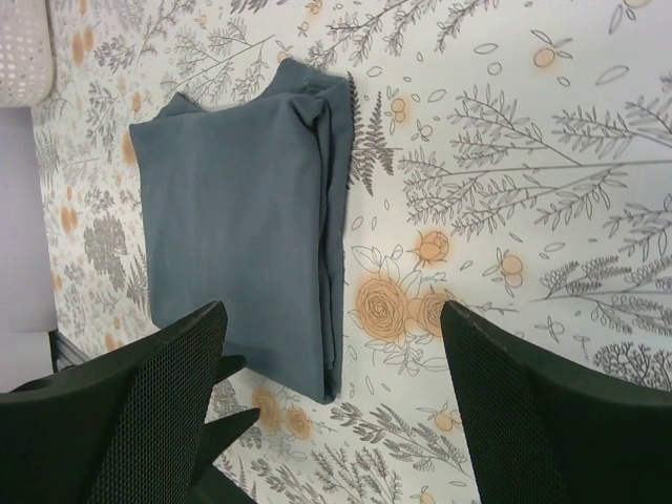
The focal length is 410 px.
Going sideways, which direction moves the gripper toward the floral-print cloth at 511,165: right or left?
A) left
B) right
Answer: B
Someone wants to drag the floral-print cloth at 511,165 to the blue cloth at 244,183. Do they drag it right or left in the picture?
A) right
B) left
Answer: B
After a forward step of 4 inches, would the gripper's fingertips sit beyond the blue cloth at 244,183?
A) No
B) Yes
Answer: A
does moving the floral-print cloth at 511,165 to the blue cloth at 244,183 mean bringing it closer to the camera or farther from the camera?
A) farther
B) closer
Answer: A
